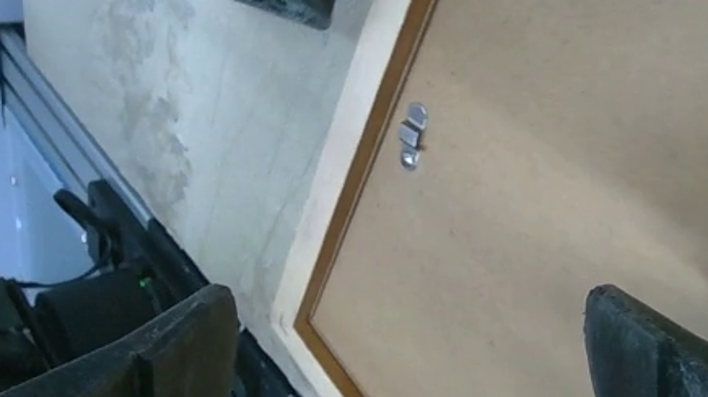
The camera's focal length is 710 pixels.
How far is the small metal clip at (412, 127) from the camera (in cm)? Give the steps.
Real span ≈ 2.1 cm
Endpoints: (404, 166), (418, 104)
Span in the image = √((418 - 404)² + (166 - 104)²) = 64 px
Distance = focal length × real span / span in the image = 710 × 2.1 / 64 = 23.3 cm
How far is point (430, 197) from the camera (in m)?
0.233
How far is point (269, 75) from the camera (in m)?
0.290
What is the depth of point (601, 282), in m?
0.190
